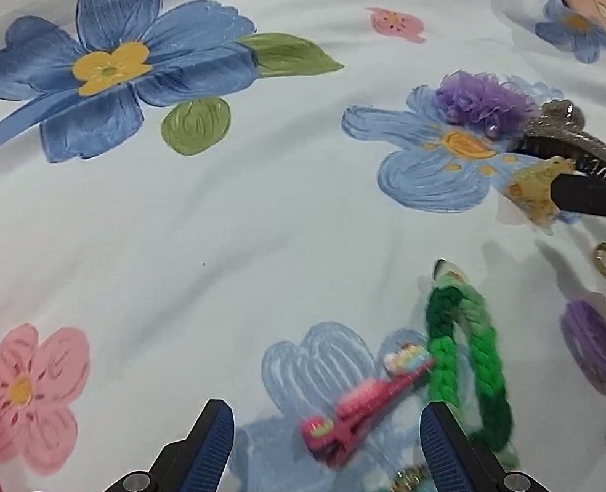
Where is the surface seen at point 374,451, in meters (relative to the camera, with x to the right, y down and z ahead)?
(0.026, 0.074, 0.123)

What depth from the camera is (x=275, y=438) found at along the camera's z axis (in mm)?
125

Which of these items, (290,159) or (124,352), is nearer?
(124,352)

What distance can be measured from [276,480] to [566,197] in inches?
6.88

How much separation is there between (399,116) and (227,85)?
0.134m

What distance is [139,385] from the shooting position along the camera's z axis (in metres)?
0.138

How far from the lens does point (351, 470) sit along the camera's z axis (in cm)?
11.8

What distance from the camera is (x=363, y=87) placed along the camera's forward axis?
0.951 feet

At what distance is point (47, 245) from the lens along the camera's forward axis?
0.604 feet

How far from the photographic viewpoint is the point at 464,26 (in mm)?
413

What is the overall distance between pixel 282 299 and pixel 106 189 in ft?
0.434

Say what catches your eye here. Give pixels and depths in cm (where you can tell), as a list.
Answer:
- green braided band (468, 363)
- flower-print cloth (222, 252): 17.7 cm
- pink hair clip (363, 403): 12.6 cm

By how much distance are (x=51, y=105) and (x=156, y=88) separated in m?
0.104

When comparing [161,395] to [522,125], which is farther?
[522,125]

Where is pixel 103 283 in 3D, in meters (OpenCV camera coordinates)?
(-0.099, 0.015, 0.168)

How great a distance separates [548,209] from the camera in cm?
19.3

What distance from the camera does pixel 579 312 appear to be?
5.63 inches

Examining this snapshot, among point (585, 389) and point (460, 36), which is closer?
point (585, 389)
